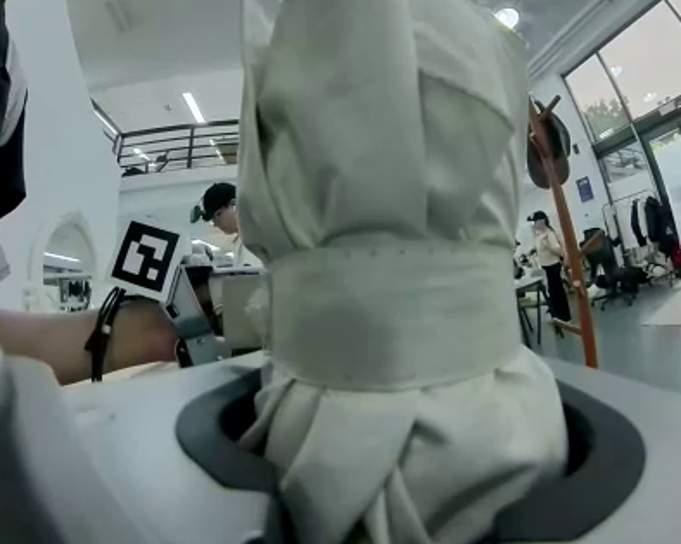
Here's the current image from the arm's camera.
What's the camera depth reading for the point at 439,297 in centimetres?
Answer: Maybe 6.9 cm.
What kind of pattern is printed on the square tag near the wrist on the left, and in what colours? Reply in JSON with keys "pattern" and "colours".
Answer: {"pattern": "blocky square marker code", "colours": ["black", "white"]}
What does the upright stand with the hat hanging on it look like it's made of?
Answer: Wood
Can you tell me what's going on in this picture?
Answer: A bundle of pale fabric with a band around it fills the middle of a close-up view in a bright indoor workspace, with someone's arm on the left and people wearing caps in the background.
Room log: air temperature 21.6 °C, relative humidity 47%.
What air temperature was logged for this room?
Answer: 21.6 °C
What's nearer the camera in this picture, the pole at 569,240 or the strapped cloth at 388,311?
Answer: The strapped cloth.
